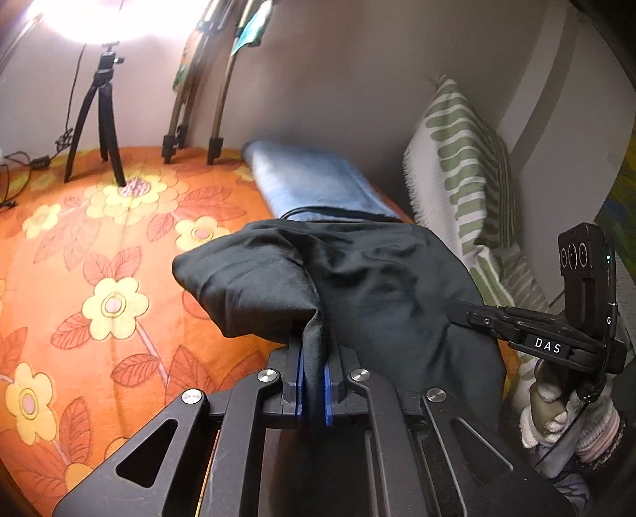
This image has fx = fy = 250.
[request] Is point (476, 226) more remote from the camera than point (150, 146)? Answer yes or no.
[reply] Yes.
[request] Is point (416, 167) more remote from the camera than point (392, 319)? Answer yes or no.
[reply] Yes.
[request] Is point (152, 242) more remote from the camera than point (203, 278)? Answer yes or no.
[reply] Yes.
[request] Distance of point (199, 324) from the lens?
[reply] Around 18.7 cm.
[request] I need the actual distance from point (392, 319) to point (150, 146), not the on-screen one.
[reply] Around 51.3 cm.
